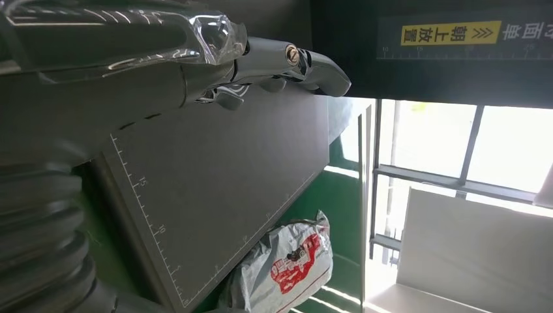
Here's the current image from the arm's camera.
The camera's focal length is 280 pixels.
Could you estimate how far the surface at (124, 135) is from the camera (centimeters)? 21.4
